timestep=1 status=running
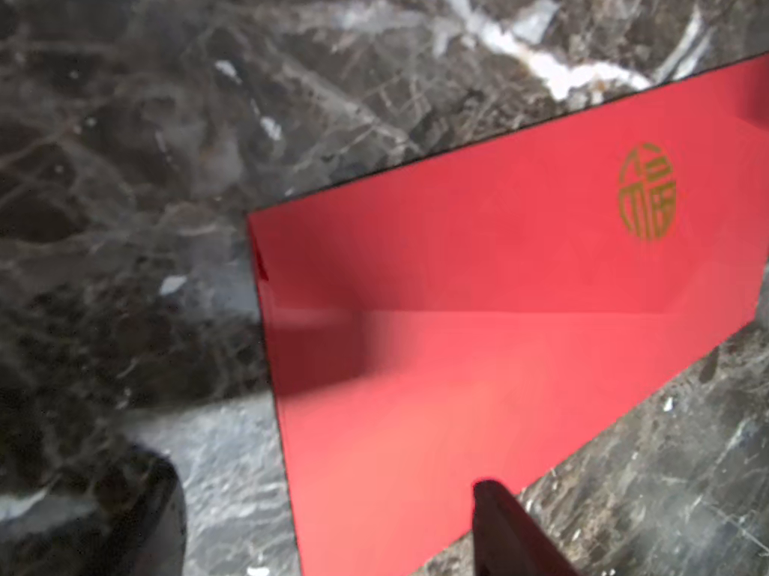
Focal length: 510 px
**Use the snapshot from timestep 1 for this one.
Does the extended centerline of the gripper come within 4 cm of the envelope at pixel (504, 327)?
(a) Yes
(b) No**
b

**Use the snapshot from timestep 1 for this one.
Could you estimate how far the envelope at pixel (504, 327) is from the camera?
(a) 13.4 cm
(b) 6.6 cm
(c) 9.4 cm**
a

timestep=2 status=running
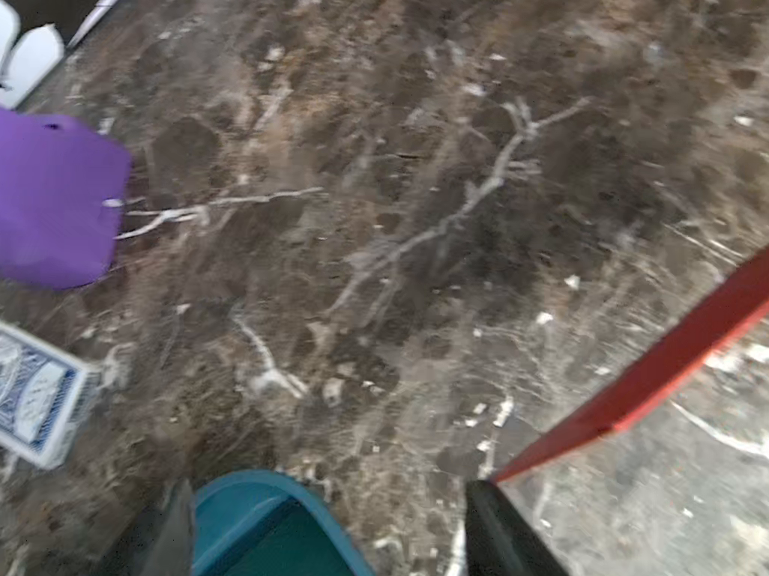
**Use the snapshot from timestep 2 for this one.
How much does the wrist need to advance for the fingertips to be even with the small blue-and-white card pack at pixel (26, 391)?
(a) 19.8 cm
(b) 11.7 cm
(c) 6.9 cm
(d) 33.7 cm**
a

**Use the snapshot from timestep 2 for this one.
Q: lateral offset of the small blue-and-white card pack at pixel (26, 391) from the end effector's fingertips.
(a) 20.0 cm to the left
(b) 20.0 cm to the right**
a

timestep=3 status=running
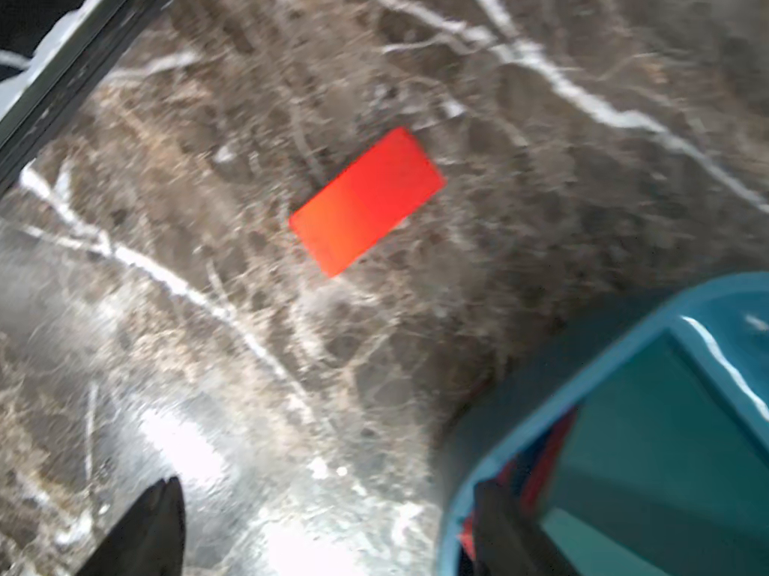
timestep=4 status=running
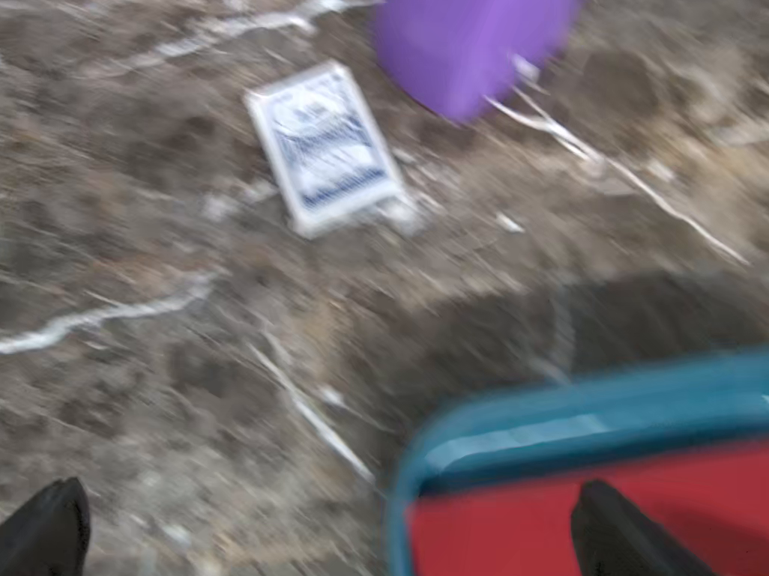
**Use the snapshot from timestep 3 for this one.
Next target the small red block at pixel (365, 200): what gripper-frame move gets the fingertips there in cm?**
2.0 cm to the right; 0.4 cm up; 11.9 cm forward.

